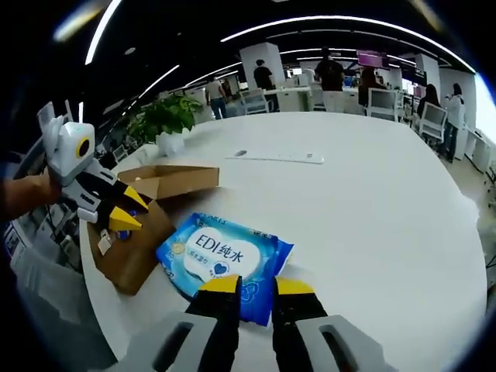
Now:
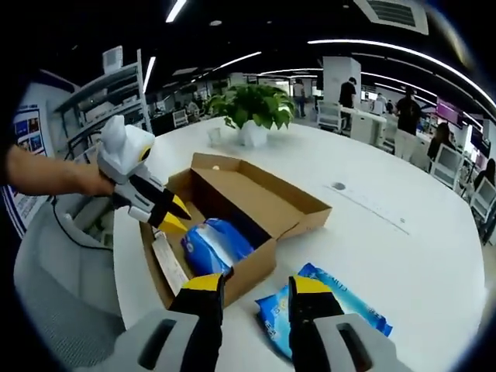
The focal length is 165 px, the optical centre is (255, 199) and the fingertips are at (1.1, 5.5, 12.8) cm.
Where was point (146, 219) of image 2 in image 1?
[94, 220]
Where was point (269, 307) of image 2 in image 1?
[162, 252]
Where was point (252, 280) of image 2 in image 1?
[155, 240]
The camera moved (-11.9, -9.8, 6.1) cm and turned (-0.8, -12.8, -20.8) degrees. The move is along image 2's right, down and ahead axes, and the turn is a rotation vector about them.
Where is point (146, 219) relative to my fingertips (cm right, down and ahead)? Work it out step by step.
Match in image 1: (94, 220)
Lens distortion: too large to triangulate
Depth ≈ 19.4 cm
Right of the camera ≈ -15.4 cm
Down from the camera ≈ 2.9 cm
Offset = (right, down, depth) - fingertips = (-15.4, 2.9, 19.4) - (1.1, 5.5, 12.8) = (-16.5, -2.6, 6.6) cm
Between the fingers? no
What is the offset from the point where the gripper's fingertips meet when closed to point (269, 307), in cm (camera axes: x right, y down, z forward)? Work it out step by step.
Match in image 1: (162, 252)
Lens distortion: too large to triangulate
Depth ≈ 16.4 cm
Right of the camera ≈ 1.7 cm
Down from the camera ≈ 12.8 cm
Offset = (right, down, depth) - fingertips = (1.7, 12.8, 16.4) - (1.1, 5.5, 12.8) = (0.6, 7.3, 3.6) cm
Between the fingers? no
